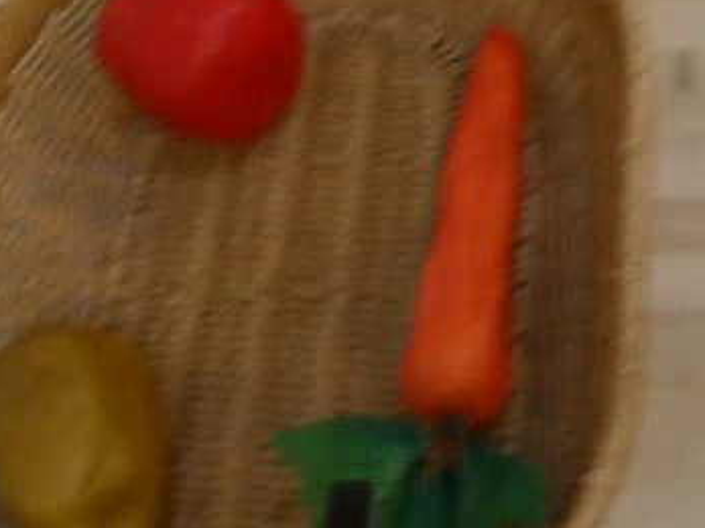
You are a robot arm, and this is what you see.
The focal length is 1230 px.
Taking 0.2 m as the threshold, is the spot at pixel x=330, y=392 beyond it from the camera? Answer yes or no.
Yes.
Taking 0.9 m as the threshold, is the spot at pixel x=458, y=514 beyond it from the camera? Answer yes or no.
No.
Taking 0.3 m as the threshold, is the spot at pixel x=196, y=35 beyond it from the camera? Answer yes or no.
Yes.
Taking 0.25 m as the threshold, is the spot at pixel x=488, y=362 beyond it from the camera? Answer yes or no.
Yes.
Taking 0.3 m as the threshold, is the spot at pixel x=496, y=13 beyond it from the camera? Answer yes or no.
Yes.
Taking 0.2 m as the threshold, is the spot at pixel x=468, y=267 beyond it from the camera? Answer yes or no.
Yes.
